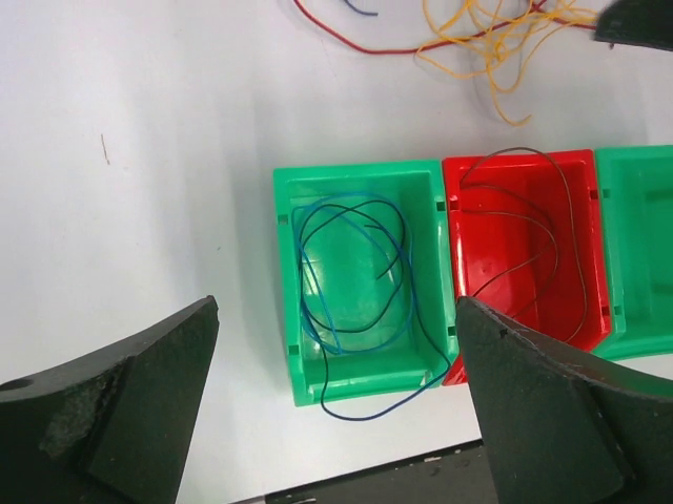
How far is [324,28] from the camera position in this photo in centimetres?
35.8

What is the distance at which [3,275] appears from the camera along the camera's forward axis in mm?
325

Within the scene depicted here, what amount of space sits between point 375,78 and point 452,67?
2.88 inches

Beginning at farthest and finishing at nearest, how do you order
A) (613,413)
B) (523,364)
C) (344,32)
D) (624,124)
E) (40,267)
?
(624,124)
(344,32)
(40,267)
(523,364)
(613,413)

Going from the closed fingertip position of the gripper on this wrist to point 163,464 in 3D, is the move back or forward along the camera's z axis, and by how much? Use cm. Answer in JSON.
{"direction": "back", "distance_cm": 4.6}

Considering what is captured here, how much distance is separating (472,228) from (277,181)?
189 millimetres

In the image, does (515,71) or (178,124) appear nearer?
(178,124)

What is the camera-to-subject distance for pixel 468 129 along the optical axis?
0.38 m

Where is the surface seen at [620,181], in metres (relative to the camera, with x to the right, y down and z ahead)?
(0.261, -0.069, 0.379)

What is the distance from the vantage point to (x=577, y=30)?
39.1cm

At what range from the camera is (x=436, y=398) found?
1.216ft

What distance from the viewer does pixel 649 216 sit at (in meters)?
0.38

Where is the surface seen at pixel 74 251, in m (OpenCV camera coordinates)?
(-0.217, -0.003, 0.332)

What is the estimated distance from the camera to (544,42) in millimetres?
386

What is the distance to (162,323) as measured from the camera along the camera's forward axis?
11.5 cm

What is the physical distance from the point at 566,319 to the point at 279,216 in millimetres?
251

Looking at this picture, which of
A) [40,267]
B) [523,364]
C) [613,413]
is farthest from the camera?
[40,267]

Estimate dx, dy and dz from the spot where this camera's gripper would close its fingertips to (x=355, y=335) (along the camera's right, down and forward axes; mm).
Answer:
(16, 52, 208)

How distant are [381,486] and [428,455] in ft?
0.17

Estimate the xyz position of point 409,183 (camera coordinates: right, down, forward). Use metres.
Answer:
(0.053, -0.055, 0.315)

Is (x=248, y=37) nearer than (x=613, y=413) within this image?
No

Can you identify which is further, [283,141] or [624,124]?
[624,124]

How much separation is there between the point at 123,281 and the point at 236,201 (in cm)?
11.4

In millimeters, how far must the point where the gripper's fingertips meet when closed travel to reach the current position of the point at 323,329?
210

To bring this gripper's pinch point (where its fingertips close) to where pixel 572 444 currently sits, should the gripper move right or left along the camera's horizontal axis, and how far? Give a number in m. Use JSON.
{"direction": "right", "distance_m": 0.045}

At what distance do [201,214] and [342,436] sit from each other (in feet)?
0.75

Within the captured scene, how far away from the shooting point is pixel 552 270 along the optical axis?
35.1 centimetres
